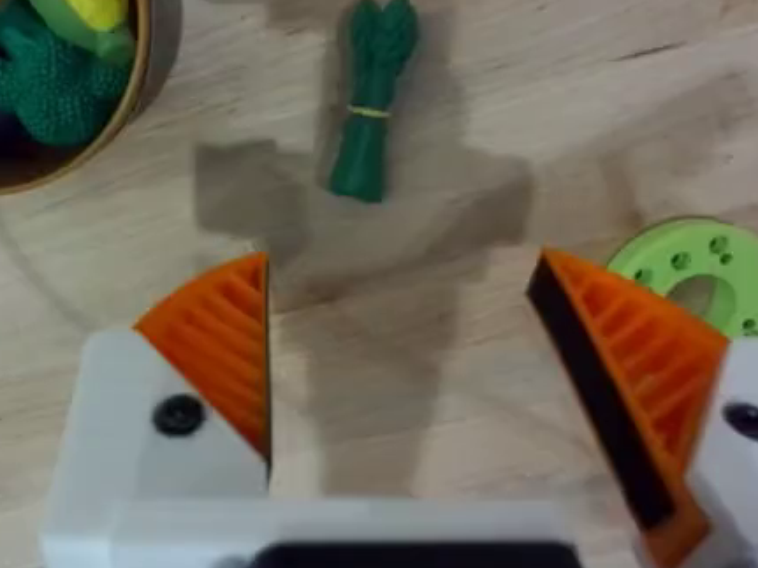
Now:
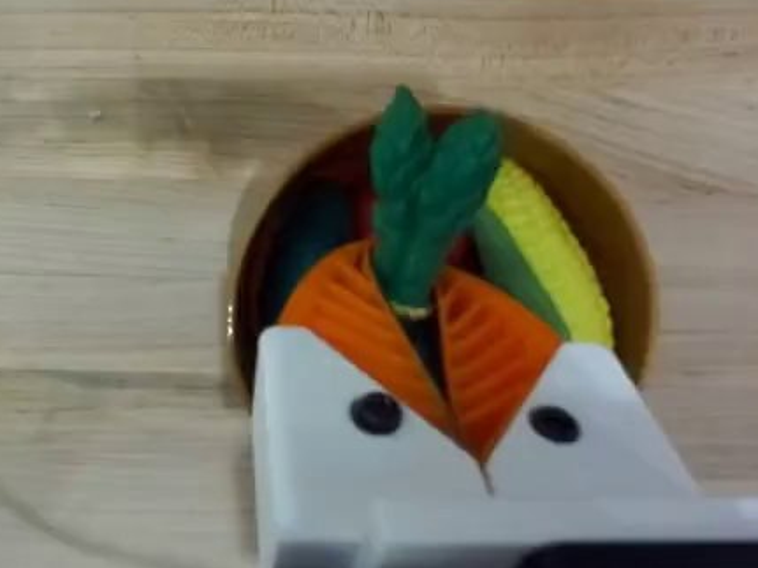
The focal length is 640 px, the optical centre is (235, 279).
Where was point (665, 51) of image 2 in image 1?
out of view
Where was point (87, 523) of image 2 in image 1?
out of view
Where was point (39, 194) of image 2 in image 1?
out of view
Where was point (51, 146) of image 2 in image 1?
out of view
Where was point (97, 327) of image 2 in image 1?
out of view
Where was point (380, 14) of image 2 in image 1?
out of view
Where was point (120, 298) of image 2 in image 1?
out of view
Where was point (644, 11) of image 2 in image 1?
out of view
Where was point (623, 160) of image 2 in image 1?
out of view
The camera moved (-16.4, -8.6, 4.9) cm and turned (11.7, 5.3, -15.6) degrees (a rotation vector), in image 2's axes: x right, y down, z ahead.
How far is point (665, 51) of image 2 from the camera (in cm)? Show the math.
In image 1: out of view, so can't triangulate
Depth by eye: about 28.8 cm
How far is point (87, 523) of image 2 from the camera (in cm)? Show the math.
In image 1: out of view, so can't triangulate
Depth by eye: about 29.8 cm
